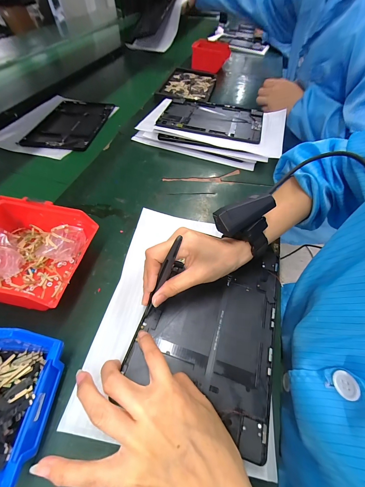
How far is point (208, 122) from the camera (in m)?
0.51
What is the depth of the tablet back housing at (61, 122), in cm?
55.2
